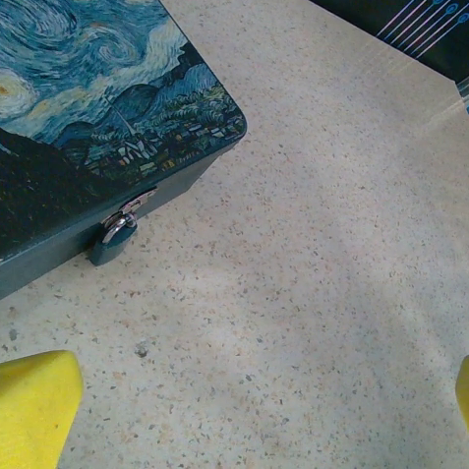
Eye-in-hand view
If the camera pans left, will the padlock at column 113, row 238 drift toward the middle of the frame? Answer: yes
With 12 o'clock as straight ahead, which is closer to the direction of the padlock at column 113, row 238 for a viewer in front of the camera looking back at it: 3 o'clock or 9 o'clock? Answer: 3 o'clock
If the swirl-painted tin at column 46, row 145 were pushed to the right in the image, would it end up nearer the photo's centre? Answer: yes
